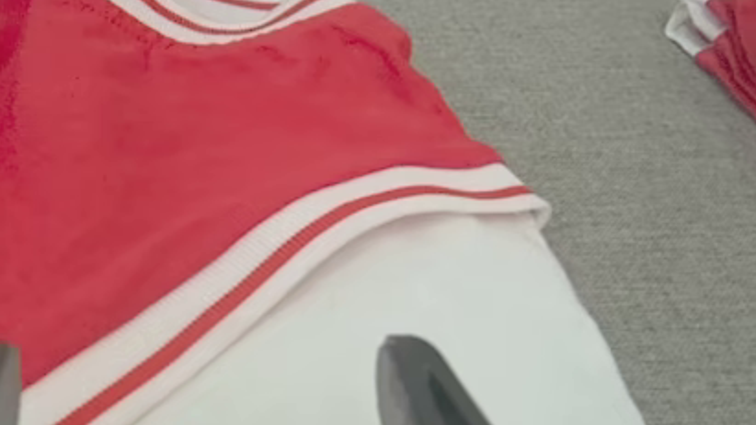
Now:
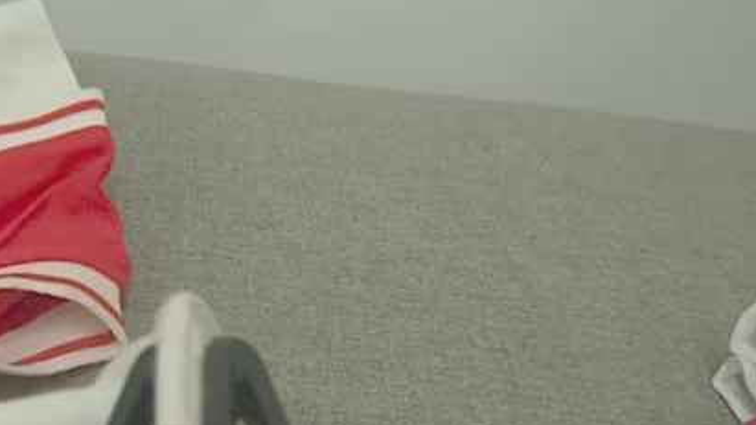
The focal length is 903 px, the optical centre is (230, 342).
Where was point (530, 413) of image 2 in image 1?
[503, 67]
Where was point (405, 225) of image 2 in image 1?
out of view
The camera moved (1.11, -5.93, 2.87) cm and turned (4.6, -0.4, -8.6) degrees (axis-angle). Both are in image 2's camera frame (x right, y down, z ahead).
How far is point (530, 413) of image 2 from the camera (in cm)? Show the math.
Same point in image 1: (503, 67)
Lens distortion: small
Without the rotation = (503, 67) rotated by (-4.6, 0.4, 8.6) degrees = (537, 187)
Shift in y = 187 - 413 = -226 px
Pixels from centre = 187 - 342 = -155 px
Depth = (focal length * move down - pixels from centre * move ahead) / shift = (903 * (-5.93) - (-155) * 2.87) / (-226) = (-5354.79 - (-444.85)) / (-226) = -4909.94 / (-226) = 21.7 cm
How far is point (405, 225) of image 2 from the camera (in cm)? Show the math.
Same point in image 1: out of view, so can't triangulate
Depth by eye: about 27.8 cm
